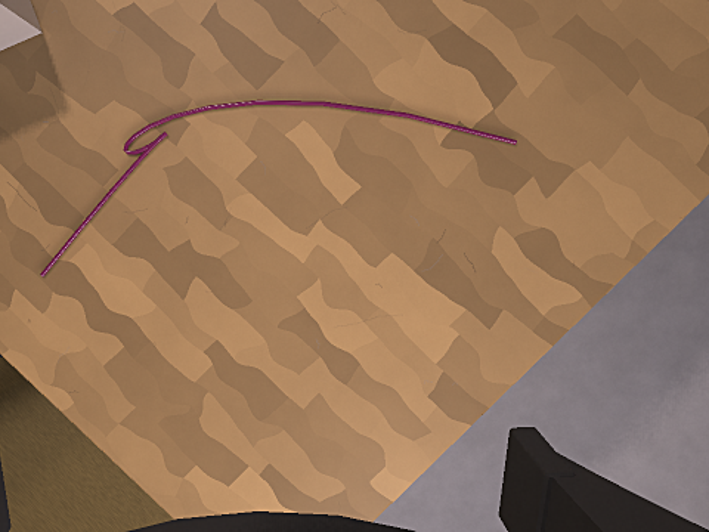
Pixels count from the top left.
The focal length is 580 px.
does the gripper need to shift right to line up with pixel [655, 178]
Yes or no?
Yes
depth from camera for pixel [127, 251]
40.5 centimetres
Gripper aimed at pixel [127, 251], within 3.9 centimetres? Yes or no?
No
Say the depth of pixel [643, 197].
37.2 centimetres
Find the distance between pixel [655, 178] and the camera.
37.1 centimetres
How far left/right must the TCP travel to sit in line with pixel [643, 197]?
Right: 25.1 centimetres
